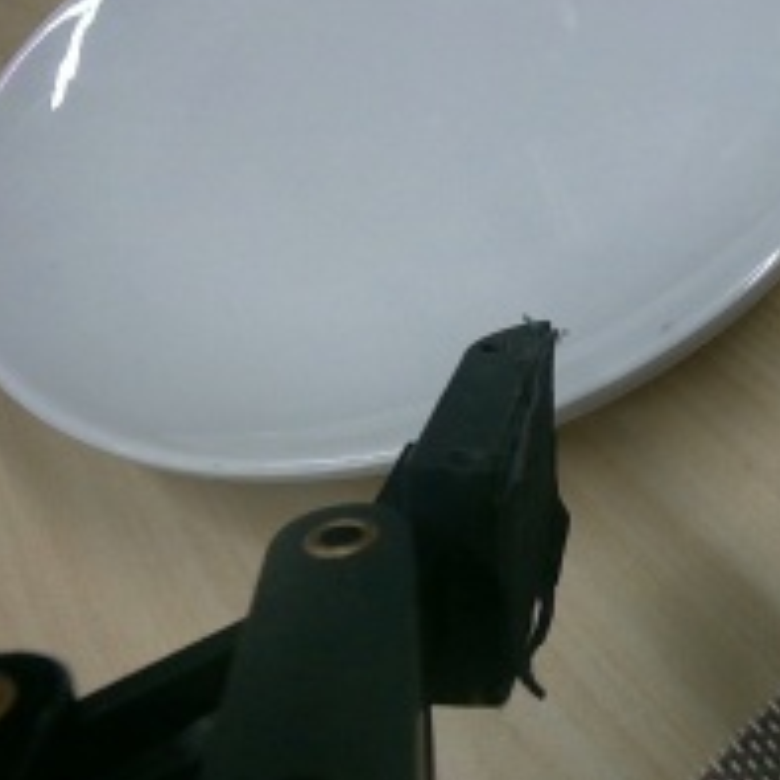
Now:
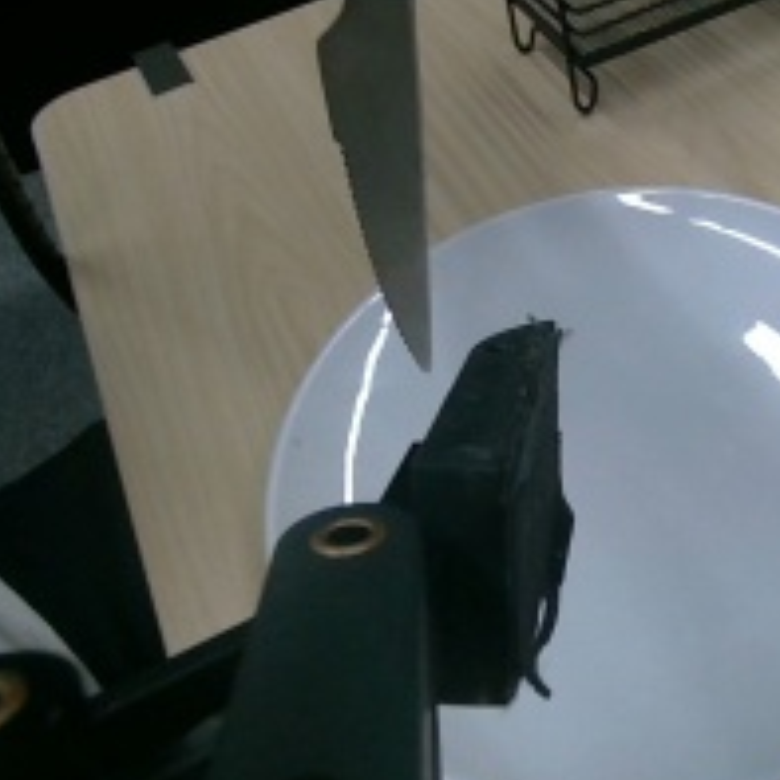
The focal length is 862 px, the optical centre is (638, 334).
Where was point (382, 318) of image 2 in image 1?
[100, 11]
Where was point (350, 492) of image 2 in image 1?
[72, 203]
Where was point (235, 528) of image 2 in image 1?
out of view
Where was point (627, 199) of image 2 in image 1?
out of view
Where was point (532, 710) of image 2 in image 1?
[320, 385]
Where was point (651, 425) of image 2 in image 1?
[461, 68]
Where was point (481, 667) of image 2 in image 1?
on the gripper
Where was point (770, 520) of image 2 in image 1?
[619, 130]
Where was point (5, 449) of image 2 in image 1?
out of view
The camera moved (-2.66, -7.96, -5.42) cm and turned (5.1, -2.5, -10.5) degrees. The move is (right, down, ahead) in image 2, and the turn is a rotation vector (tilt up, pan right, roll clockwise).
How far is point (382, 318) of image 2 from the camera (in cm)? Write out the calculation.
In image 1: (100, 11)
Lens distortion: small
Without the rotation = (100, 11) rotated by (-5.1, 2.5, 10.5) degrees = (224, 19)
Shift in y = 19 - 318 = -299 px
Pixels from centre = 19 - 334 = -315 px
Depth = (focal length * move down - pixels from centre * move ahead) / shift = (862 * (-7.96) - (-315) * (-5.42)) / (-299) = (-6861.52 - 1707.3) / (-299) = -8568.82 / (-299) = 28.7 cm
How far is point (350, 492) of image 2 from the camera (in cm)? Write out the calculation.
In image 1: (72, 203)
Lens distortion: small
Without the rotation = (72, 203) rotated by (-5.1, 2.5, 10.5) degrees = (157, 189)
Shift in y = 189 - 492 = -303 px
Pixels from centre = 189 - 334 = -145 px
Depth = (focal length * move down - pixels from centre * move ahead) / shift = (862 * (-7.96) - (-145) * (-5.42)) / (-303) = (-6861.52 - 785.9) / (-303) = -7647.42 / (-303) = 25.2 cm
